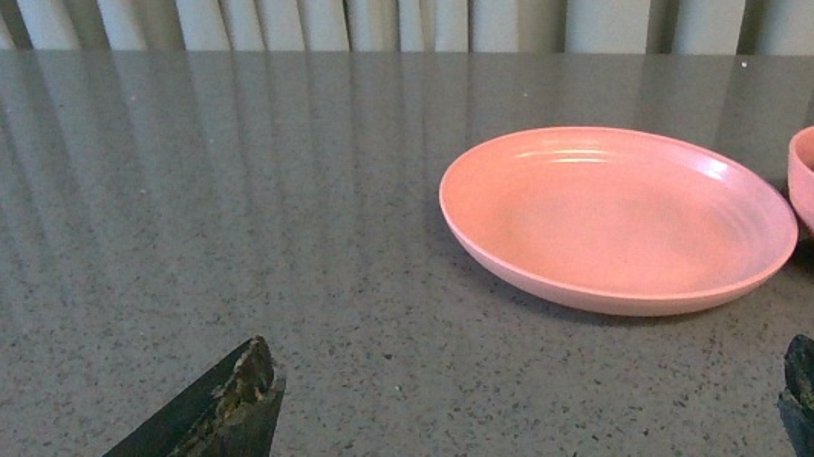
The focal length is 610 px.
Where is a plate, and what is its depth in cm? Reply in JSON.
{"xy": [614, 222], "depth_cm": 36.3}
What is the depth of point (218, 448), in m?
0.079
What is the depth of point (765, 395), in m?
0.250
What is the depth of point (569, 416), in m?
0.240
